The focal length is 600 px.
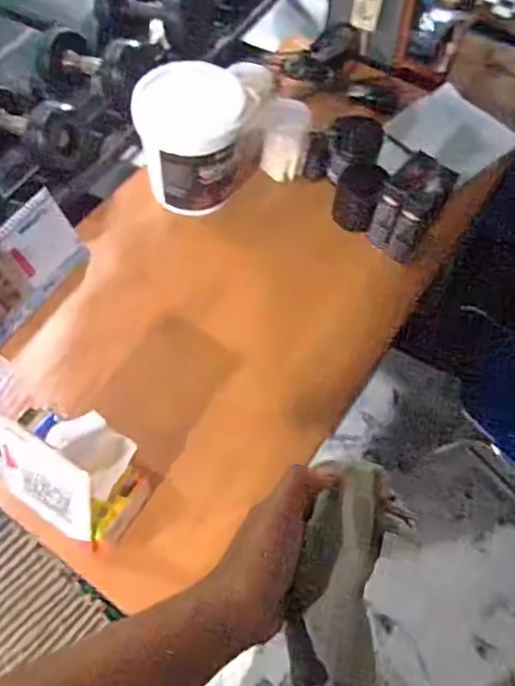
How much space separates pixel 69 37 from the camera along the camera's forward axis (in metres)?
1.324

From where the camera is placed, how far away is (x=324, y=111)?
1.456 meters

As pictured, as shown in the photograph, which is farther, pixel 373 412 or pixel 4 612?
pixel 373 412

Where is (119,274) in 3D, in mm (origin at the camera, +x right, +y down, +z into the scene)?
(-255, -127, 1100)

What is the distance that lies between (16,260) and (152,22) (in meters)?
0.787

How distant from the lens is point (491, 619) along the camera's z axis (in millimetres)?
1608

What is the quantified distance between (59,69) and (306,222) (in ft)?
2.144

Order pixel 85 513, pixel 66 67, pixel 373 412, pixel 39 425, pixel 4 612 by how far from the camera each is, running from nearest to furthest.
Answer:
pixel 85 513, pixel 39 425, pixel 66 67, pixel 4 612, pixel 373 412

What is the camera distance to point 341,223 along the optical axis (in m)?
1.199

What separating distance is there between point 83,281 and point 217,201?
31.7cm

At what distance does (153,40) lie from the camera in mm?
1460

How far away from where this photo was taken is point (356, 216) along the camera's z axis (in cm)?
118.2

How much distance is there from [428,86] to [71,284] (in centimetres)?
101.7

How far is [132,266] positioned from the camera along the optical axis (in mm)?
1115

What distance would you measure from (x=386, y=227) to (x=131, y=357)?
0.514m

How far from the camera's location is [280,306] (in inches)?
42.34

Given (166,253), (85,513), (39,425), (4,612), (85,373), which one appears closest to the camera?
(85,513)

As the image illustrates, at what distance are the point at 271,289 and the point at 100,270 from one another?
1.041 feet

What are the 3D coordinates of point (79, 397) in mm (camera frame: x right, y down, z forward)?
(-292, 88, 977)

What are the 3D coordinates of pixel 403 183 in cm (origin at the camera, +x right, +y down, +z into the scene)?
(25.3, -27.9, 104.9)

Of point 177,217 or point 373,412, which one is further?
point 373,412

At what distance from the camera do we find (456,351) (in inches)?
71.72

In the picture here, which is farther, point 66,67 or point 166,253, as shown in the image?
point 66,67
